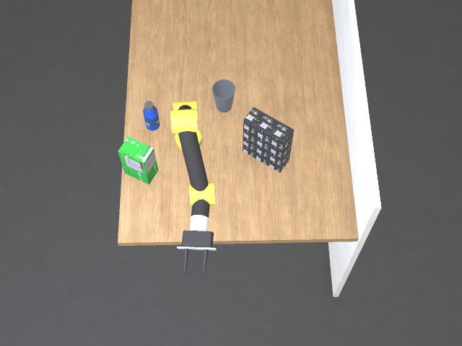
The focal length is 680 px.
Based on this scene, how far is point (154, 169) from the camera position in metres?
2.227

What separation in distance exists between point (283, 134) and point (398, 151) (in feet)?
3.534

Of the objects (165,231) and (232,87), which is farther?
(232,87)

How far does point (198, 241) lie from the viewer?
2.003 metres

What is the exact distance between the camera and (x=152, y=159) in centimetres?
217.1

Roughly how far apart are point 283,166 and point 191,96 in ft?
1.402

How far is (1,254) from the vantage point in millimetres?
2785

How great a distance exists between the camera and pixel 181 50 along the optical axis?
98.34 inches

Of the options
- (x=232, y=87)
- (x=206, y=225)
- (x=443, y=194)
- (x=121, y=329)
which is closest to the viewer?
(x=206, y=225)

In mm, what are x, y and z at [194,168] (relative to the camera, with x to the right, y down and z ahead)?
(-108, -14, 2003)

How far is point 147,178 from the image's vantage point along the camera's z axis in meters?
2.204

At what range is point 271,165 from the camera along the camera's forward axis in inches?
89.07

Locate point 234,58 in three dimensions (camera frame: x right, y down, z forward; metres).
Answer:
(0.015, -0.422, 2.481)

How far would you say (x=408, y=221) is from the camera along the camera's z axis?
285.0 cm

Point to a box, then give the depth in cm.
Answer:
[267, 139], 213.2 cm

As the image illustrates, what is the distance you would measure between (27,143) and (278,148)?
1378 millimetres

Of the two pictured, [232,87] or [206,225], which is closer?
[206,225]

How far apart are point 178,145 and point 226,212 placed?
0.937 ft
